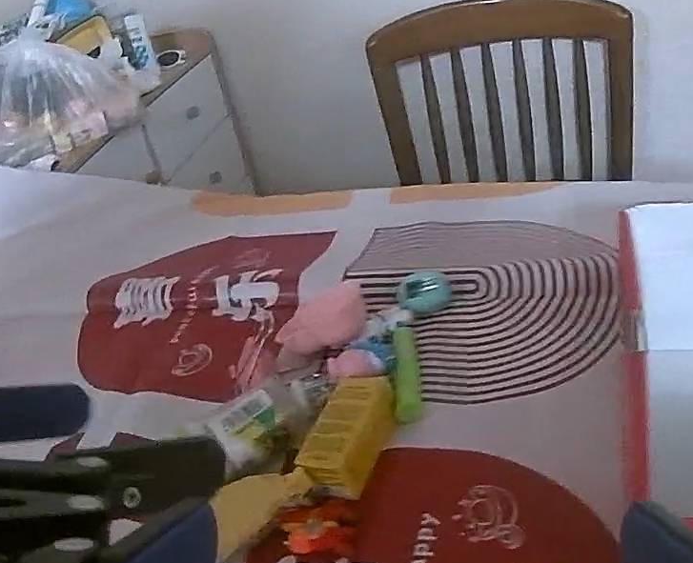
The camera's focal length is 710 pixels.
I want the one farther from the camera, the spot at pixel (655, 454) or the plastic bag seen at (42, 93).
Between the spot at pixel (655, 454) and the plastic bag seen at (42, 93), the object deeper in the scene is the plastic bag seen at (42, 93).
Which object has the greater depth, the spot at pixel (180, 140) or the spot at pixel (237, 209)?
From the camera's viewpoint, the farther of the spot at pixel (180, 140) and the spot at pixel (237, 209) is the spot at pixel (180, 140).
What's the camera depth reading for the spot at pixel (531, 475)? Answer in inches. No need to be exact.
Relative to the camera, the spot at pixel (531, 475) sits at a depth of 15 inches.
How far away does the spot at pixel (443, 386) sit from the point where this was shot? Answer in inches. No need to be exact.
From the look of it, the spot at pixel (443, 386) is 18 inches from the camera.
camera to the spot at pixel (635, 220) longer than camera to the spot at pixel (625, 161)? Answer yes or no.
No.
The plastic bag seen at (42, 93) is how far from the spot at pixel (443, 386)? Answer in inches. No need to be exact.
The spot at pixel (443, 386) and the plastic bag seen at (42, 93) sit about 31 inches from each other.
